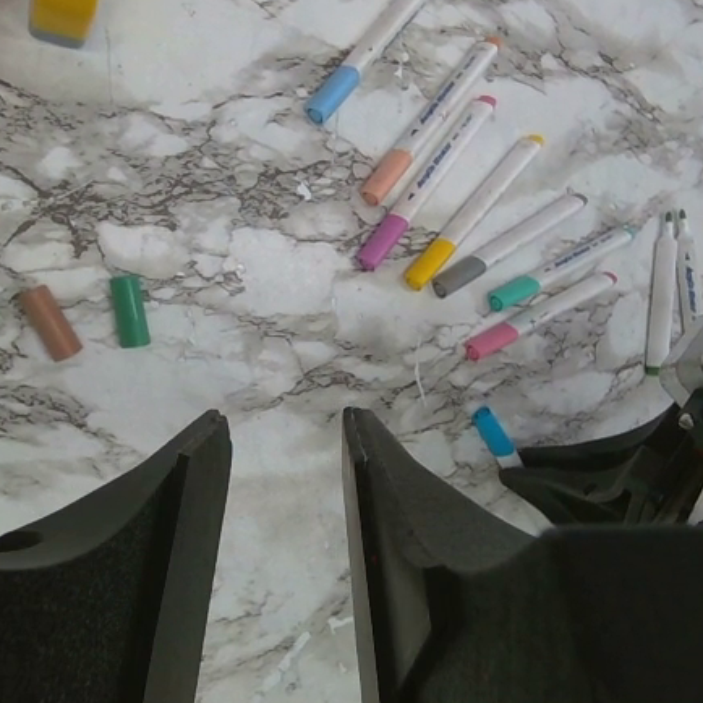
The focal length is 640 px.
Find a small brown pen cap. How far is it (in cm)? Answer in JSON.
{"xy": [38, 302], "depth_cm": 25.0}
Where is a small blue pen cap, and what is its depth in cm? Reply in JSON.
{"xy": [339, 85], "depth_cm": 30.3}
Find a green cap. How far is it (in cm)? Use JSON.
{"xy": [520, 287], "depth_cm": 36.7}
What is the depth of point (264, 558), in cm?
31.2
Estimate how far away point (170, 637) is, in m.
0.09
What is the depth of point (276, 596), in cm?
31.6
